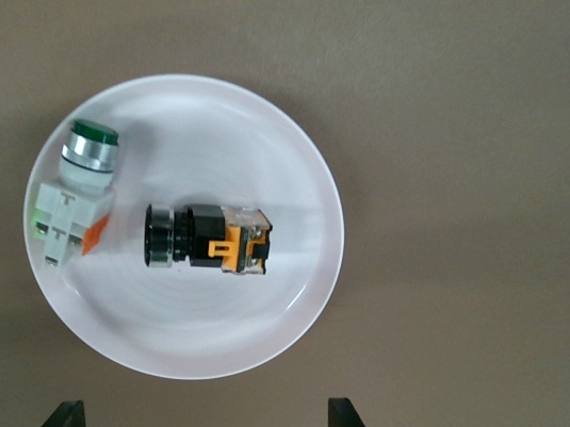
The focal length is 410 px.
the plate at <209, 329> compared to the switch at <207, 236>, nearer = The switch
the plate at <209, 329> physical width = 18.3 cm
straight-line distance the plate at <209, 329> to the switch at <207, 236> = 8.7 cm
